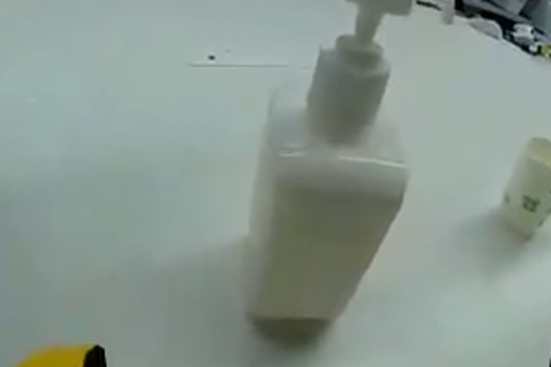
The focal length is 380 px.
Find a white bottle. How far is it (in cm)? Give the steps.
Pixel: (331, 165)
Edges: (264, 141), (403, 161)
Size in the image = sqrt((403 - 264)^2 + (161 - 141)^2) = 140 px
Physical size ≈ 6.1 cm
Depth = focal length * physical size / size in the image = 380 * 6.1 / 140 = 16.6 cm
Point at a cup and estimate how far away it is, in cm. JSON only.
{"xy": [548, 174], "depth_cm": 30.8}
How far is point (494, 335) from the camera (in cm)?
26.5
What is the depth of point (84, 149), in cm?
30.5
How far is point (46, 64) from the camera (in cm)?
40.1
